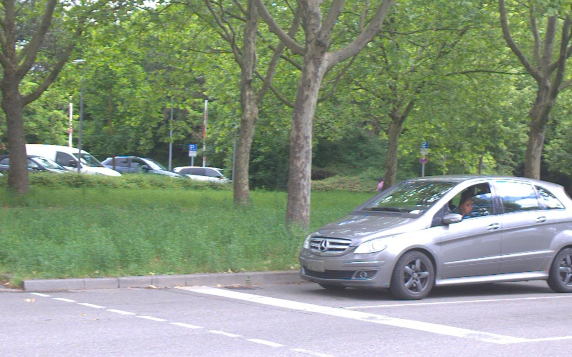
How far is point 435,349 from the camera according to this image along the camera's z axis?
11811mm

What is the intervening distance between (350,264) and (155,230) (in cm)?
463

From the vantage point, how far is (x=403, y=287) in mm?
16238

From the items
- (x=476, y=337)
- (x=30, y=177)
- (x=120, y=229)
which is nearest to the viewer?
(x=476, y=337)

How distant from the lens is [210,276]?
17564 mm

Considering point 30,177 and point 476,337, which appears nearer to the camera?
point 476,337

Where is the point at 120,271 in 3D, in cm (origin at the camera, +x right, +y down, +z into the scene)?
(-216, 120, 1717)

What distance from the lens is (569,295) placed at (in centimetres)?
1781

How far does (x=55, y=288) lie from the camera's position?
16.3m

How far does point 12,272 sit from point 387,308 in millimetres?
5032

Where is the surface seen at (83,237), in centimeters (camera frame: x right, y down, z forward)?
(-302, 87, 1958)

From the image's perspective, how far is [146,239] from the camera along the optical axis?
17882 mm

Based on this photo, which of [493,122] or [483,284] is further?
[493,122]

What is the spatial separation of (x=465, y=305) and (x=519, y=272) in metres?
1.78

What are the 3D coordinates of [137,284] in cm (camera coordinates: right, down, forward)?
(-192, 136, 1689)

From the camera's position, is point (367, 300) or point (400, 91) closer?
point (367, 300)

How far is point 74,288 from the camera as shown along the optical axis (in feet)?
54.0

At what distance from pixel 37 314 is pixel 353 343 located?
358 cm

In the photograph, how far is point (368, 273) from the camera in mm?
16193

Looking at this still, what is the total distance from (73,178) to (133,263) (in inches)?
1035

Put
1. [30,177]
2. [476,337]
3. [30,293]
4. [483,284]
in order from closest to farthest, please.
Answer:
1. [476,337]
2. [30,293]
3. [483,284]
4. [30,177]

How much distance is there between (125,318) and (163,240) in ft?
18.5

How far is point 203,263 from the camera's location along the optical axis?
59.4 ft
